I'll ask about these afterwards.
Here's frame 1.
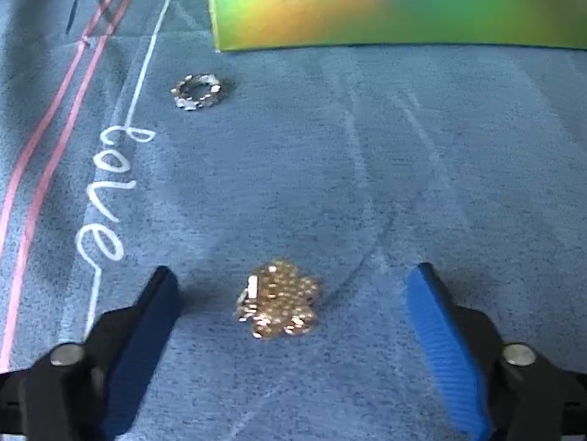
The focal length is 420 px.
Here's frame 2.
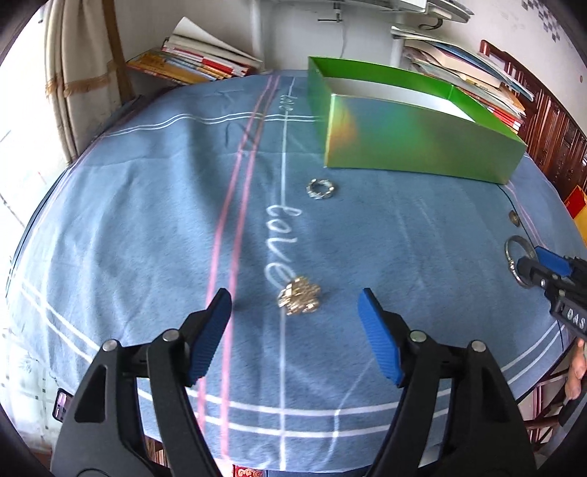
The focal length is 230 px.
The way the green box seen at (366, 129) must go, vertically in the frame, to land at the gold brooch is down.
